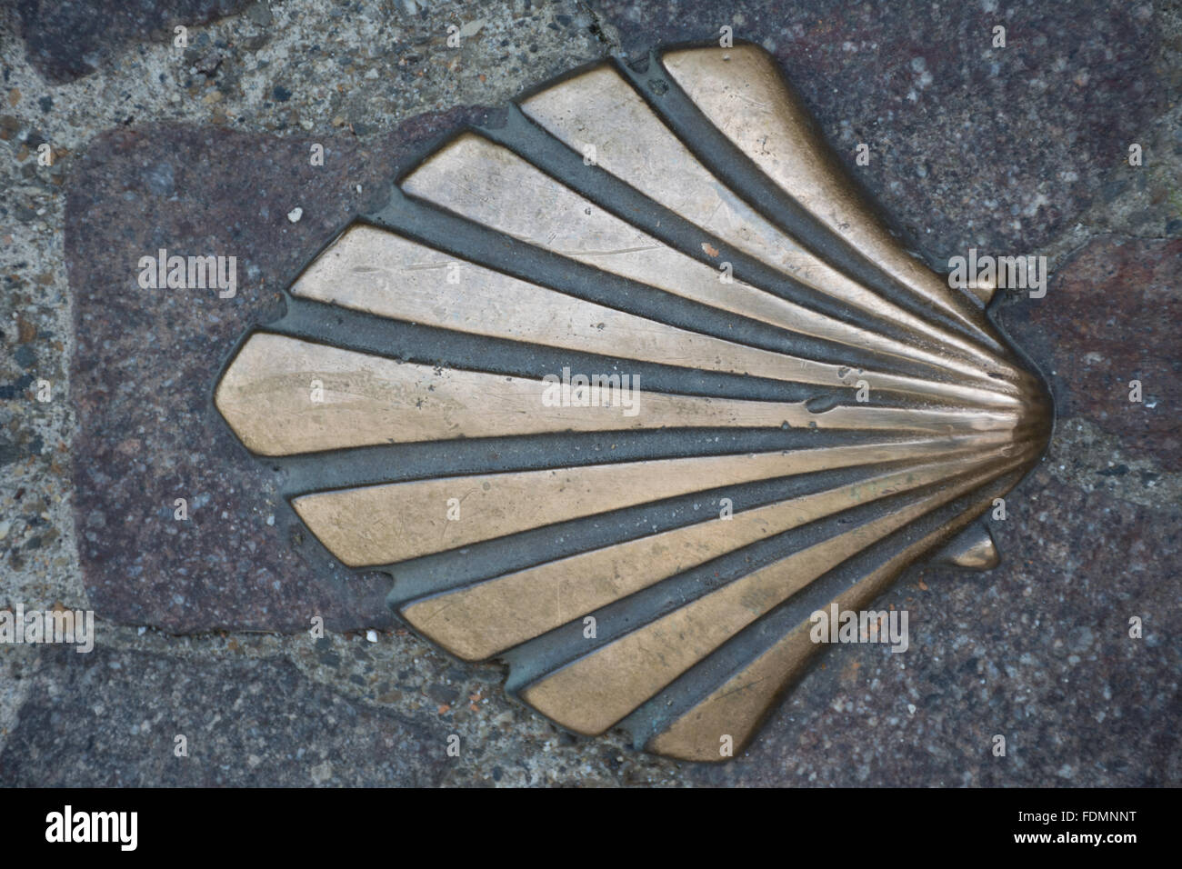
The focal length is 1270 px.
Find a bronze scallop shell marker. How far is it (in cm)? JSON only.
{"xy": [676, 407], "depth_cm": 21.4}
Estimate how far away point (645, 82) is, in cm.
21.6
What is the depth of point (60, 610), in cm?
23.1
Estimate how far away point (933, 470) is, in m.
0.212
